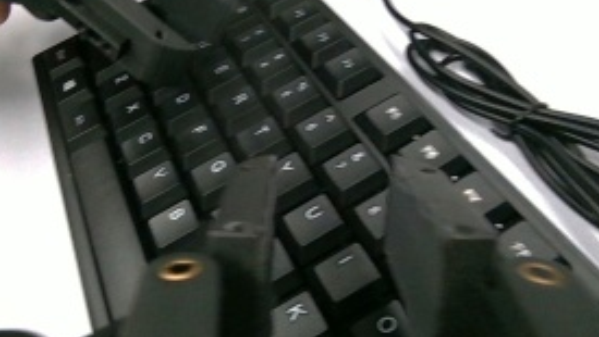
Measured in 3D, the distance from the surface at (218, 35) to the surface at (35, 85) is 111 millimetres.
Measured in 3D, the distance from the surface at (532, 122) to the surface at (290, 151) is 81 millimetres.
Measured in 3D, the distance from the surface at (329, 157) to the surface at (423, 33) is 72 millimetres.
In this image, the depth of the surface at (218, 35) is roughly 184 millimetres.
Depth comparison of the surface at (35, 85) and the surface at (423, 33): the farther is the surface at (35, 85).
